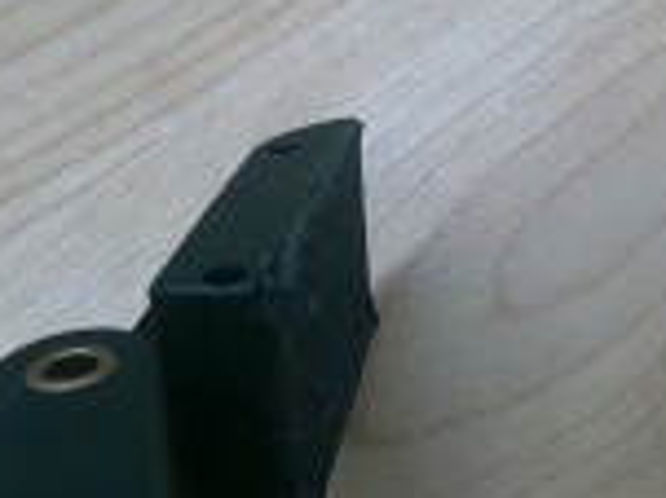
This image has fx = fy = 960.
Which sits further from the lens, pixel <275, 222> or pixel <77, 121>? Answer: Pixel <77, 121>.
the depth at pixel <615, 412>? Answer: 9.9 centimetres.
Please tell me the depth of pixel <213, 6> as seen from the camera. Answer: 13.1 centimetres.
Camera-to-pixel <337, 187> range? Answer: 7.9 centimetres.
